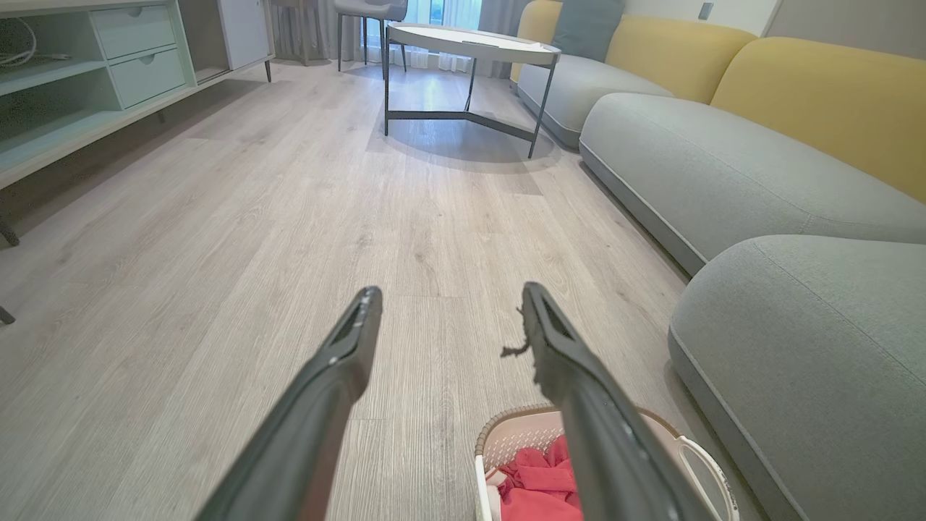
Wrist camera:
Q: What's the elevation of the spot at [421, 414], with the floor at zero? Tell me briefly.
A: Measured up from the floor, the spot at [421, 414] is at 0.0 centimeters.
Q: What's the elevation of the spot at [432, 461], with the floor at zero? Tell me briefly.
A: The spot at [432, 461] is 0.0 centimeters above the floor.
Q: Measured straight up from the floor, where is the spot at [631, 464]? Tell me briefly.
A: Measured up from the floor, the spot at [631, 464] is at 54.2 centimeters.
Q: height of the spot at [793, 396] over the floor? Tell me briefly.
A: Measured up from the floor, the spot at [793, 396] is at 21.8 centimeters.
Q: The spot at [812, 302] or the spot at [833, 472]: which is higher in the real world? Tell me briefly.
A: Of the spot at [812, 302] and the spot at [833, 472], the spot at [812, 302] is higher.
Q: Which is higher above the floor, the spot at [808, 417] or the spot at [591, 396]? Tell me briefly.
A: The one that's higher is the spot at [591, 396].
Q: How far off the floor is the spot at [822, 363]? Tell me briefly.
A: Measured up from the floor, the spot at [822, 363] is at 27.6 centimeters.
